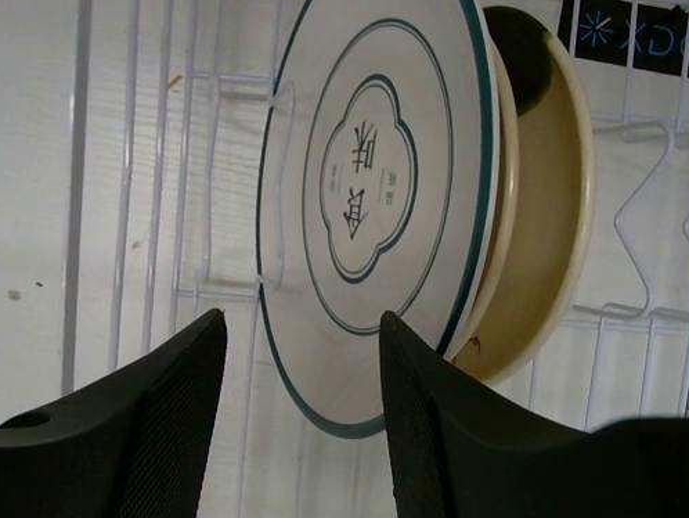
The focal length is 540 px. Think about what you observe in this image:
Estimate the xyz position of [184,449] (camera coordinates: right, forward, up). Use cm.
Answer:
(-3.1, 10.3, -3.7)

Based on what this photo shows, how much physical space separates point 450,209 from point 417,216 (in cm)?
1.8

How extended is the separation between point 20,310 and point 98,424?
267 mm

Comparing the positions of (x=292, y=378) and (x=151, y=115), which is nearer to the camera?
(x=292, y=378)

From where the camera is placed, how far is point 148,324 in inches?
11.73

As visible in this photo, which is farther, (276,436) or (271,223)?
(276,436)

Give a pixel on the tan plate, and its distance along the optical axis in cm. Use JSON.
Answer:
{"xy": [549, 240], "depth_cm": 17.1}

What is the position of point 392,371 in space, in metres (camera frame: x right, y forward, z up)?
(0.010, 0.117, -0.024)

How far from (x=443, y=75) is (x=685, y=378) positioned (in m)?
0.264

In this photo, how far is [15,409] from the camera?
0.976 feet

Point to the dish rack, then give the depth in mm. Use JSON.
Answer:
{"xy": [143, 130], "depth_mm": 289}

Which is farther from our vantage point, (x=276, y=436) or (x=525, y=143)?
(x=276, y=436)

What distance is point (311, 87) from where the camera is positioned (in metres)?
0.245

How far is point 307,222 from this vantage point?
251 millimetres

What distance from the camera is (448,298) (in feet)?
0.489

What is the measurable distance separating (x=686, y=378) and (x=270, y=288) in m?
0.247

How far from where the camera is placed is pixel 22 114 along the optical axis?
285 mm

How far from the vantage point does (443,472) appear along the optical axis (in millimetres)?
69

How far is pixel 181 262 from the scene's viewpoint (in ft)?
0.973
